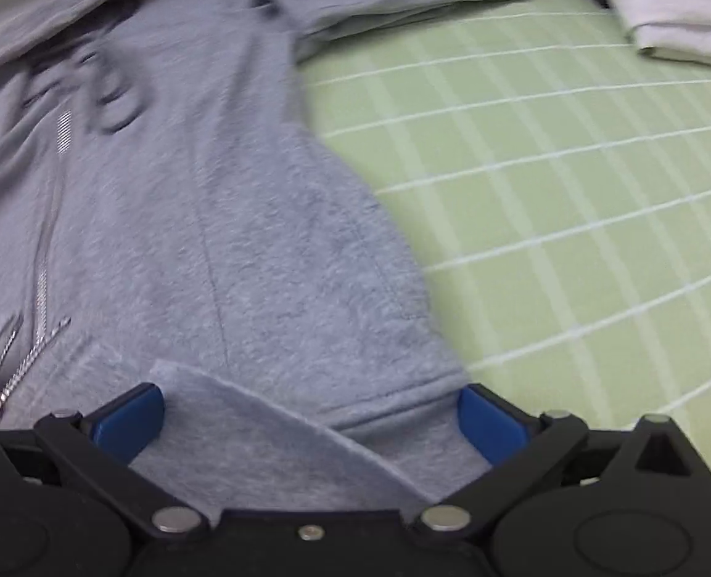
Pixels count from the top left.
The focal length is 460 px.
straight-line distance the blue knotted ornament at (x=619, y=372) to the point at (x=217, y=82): not visible
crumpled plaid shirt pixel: crumpled plaid shirt not visible
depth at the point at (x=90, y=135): 240 mm
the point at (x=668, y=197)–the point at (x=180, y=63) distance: 312 mm
